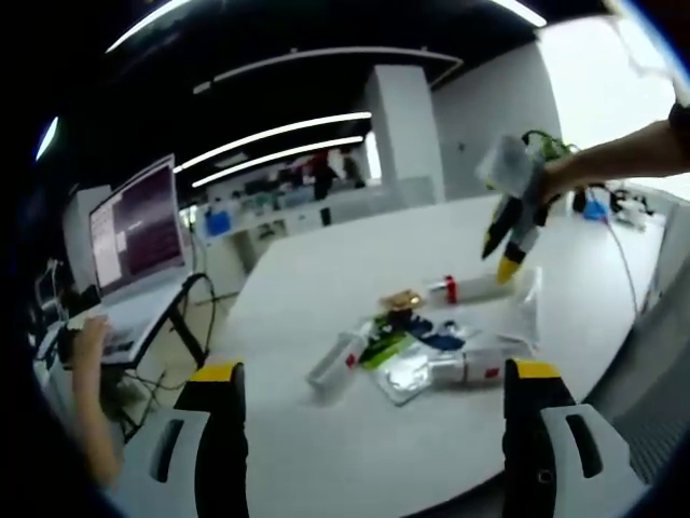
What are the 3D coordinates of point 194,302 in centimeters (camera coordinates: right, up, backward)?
(-222.1, -47.2, -230.8)

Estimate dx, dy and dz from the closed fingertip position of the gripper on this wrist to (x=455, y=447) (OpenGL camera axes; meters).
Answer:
(0.080, -0.109, -0.019)

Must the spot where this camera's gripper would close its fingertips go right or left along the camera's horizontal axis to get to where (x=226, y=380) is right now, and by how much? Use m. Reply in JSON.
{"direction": "left", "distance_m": 0.057}

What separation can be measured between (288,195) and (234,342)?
10.248 ft

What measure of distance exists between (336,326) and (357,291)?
0.11 m

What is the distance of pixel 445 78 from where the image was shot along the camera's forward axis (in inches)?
94.64

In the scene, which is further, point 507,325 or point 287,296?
point 287,296

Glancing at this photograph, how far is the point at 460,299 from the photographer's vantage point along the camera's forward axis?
346 millimetres

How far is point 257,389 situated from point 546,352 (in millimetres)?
371

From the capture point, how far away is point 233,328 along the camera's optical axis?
389mm

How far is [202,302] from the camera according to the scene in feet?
7.65

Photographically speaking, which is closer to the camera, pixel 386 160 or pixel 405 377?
pixel 405 377

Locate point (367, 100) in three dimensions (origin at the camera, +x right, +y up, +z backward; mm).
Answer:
(1, 2306, -2601)

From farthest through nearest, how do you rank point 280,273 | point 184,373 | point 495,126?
point 495,126 > point 184,373 > point 280,273

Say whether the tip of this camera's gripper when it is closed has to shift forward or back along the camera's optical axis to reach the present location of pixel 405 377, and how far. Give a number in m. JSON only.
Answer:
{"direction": "forward", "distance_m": 0.109}

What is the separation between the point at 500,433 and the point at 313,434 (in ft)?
0.59

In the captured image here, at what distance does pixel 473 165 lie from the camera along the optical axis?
2728mm

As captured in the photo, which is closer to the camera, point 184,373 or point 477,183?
point 184,373

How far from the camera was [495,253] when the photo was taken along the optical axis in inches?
19.45

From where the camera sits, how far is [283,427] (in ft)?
0.62

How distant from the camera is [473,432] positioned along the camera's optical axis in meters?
0.15

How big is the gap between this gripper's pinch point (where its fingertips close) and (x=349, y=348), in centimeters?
14.7

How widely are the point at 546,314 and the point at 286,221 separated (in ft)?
7.76

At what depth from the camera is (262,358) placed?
30.1 centimetres

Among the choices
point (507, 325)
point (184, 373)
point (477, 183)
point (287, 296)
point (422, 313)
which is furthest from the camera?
point (477, 183)

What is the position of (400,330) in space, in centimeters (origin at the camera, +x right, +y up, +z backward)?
(4.7, -9.1, -31.1)

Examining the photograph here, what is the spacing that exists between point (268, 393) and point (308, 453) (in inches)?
4.14
